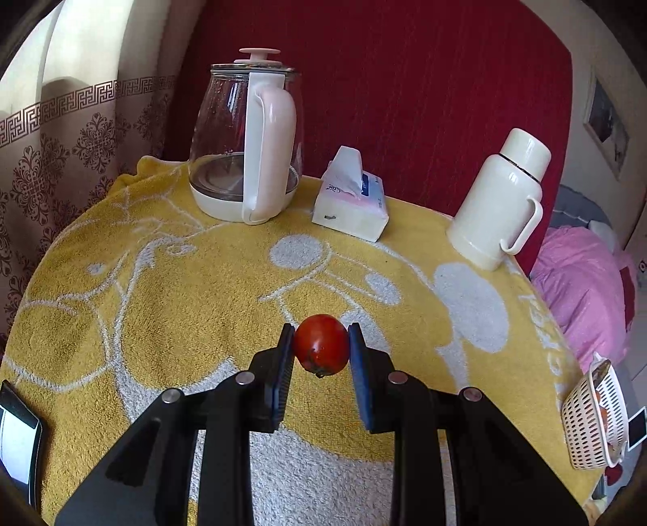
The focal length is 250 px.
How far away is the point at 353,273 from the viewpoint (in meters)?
0.261

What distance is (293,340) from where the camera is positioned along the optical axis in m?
0.112

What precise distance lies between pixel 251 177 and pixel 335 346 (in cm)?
18.7

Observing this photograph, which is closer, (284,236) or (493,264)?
(284,236)

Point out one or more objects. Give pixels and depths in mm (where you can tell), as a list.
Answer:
- cream thermos (497, 198): 307 mm
- white perforated basket (594, 420)
- phone (18, 441)
- tissue pack (352, 202): 296 mm
- red tomato (321, 344): 105 mm
- glass kettle (247, 149)

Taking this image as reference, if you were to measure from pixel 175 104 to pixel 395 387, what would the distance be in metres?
1.032

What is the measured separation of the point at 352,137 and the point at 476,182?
0.519 metres

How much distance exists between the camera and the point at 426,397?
66mm

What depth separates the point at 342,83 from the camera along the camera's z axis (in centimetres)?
65.2

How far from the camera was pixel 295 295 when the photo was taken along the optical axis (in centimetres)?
22.0

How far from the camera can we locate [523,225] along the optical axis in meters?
0.296

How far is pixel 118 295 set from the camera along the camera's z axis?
16.0 cm

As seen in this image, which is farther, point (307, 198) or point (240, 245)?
point (307, 198)

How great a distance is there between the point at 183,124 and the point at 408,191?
86.7cm

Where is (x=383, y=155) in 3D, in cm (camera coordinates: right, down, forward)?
(21.6, -38.1, 77.5)

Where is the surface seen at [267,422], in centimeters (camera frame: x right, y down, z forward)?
(-1.6, 4.8, 6.5)

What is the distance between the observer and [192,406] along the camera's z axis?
0.218 ft

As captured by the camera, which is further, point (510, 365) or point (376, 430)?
point (510, 365)
